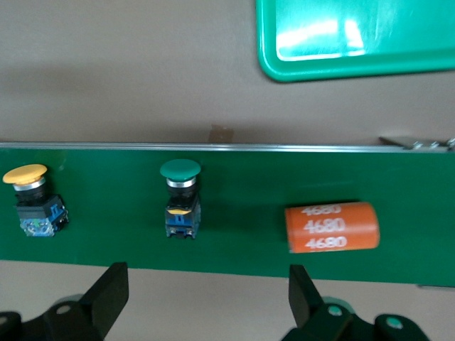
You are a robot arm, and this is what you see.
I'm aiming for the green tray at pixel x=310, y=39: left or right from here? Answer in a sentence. The side of the gripper that the green tray at pixel x=310, y=39 is on is the right.
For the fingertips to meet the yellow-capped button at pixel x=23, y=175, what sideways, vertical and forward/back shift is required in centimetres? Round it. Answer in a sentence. Seen from the gripper's frame, the fingertips reach the yellow-capped button at pixel x=23, y=175 by moving 20 centimeters to the left, 4 centimeters up and 12 centimeters forward.
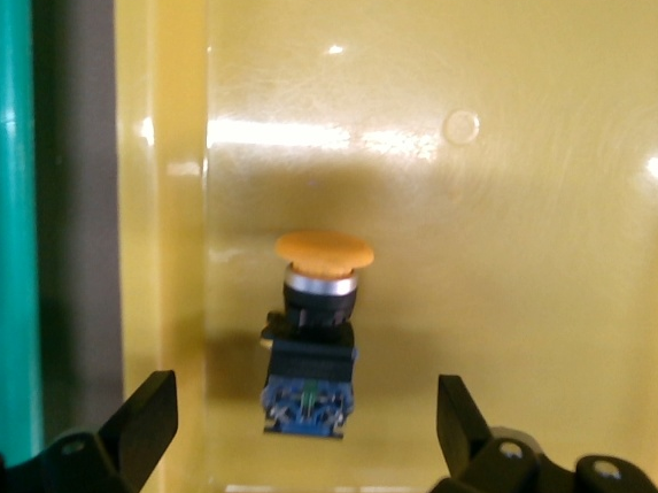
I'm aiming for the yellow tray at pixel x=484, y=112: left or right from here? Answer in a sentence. The side of the gripper that the yellow tray at pixel x=484, y=112 is on is the right.
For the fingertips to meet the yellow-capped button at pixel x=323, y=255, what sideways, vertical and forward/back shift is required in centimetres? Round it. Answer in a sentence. Seen from the gripper's frame, the fingertips reach the yellow-capped button at pixel x=323, y=255 by moving 0 centimeters to the right, 5 centimeters up and 1 centimeter forward.
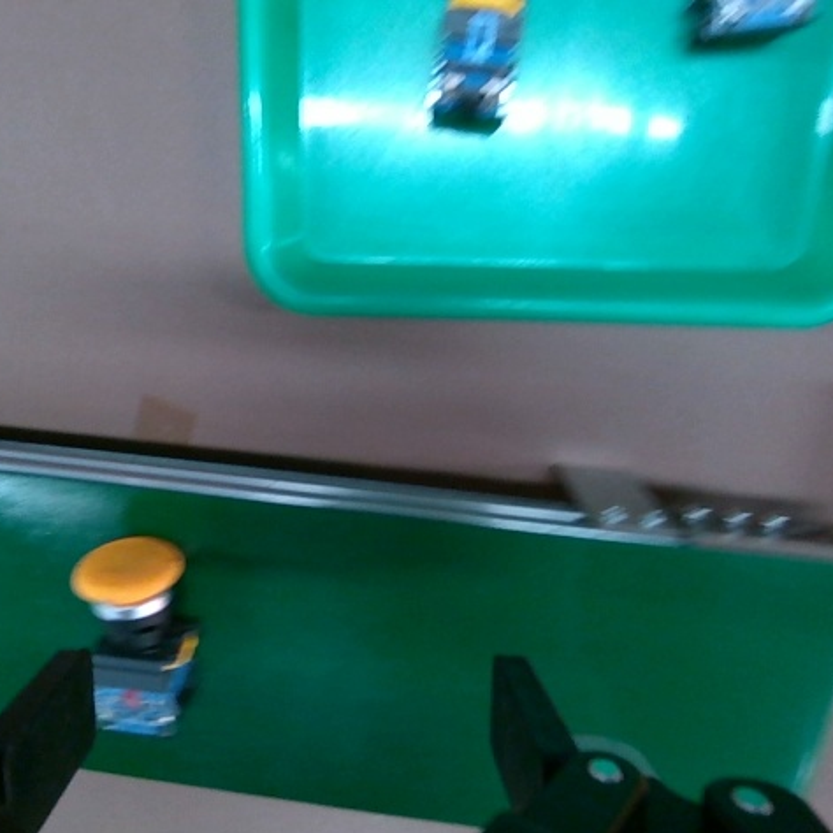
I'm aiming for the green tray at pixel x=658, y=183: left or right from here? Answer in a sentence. The side of the gripper that the green tray at pixel x=658, y=183 is on is the right.
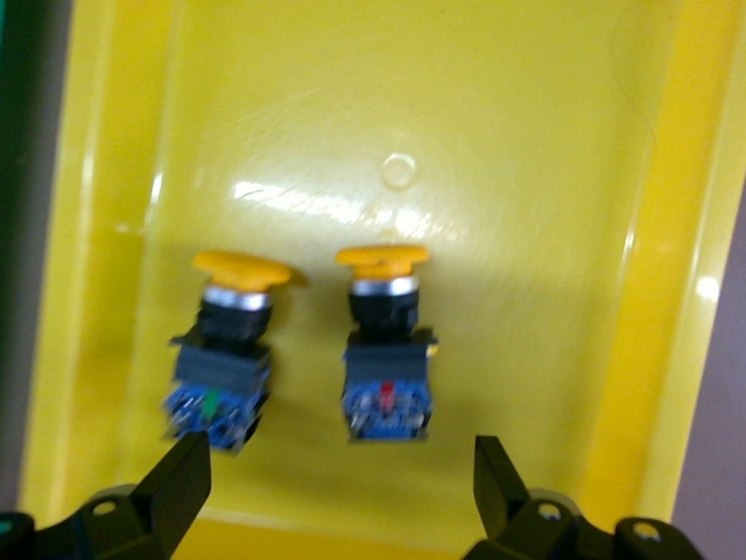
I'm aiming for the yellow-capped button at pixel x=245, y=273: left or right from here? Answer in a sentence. The side of the gripper that the yellow-capped button at pixel x=245, y=273 is on is the left.
